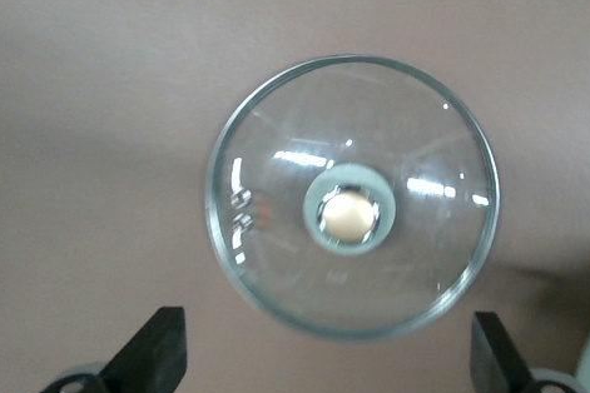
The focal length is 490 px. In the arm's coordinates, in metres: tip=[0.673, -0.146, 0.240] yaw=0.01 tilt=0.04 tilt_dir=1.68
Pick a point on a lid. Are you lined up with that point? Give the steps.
Lid: at (352, 195)
Spot straight below the gripper: (347, 222)
Error right in the image ≈ 0.004 m
Error up in the image ≈ 0.020 m
Image right, in the arm's axes = (cos(yaw), sin(yaw)) = (cos(0.01), sin(0.01)) = (1.000, 0.010)
Image up, in the arm's axes = (-sin(yaw), cos(yaw)) = (-0.010, 1.000)
Move = error right × image right + error up × image up = 0.004 × (1.000, 0.010) + 0.020 × (-0.010, 1.000) = (0.004, 0.020) m
Goal = tip + move = (0.673, -0.146) + (0.004, 0.020) = (0.677, -0.126) m
Distance to move = √(0.004² + 0.020²) = 0.02040 m
Lined up (within 0.02 m)? 0.02040 ≥ 0.02, so no
